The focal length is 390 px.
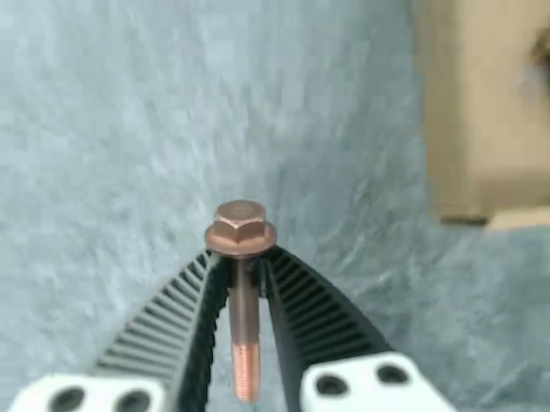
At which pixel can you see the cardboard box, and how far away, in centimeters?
(481, 112), 16.9 centimeters

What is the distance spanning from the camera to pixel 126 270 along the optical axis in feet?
0.555

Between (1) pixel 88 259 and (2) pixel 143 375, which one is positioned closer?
(2) pixel 143 375

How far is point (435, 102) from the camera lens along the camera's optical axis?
16.5 centimetres

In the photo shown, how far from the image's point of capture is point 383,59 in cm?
16.9

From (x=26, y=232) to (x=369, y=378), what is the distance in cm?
16.0

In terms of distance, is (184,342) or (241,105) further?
(241,105)

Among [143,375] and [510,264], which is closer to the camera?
[143,375]

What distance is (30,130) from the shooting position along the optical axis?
16.8 centimetres

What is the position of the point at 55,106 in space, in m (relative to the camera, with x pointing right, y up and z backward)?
(-0.094, 0.044, -0.167)

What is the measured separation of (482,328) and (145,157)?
0.529 feet

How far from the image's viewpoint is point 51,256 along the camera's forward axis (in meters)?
0.169

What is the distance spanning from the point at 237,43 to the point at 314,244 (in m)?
0.093

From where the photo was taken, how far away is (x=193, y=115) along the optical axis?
0.548 feet

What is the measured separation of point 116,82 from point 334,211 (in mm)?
109

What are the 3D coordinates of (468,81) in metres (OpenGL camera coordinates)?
(0.084, 0.055, -0.169)

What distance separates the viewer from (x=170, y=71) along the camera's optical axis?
6.59 inches

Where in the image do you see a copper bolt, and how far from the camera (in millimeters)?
(245, 318), 121 millimeters

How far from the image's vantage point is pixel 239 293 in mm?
116
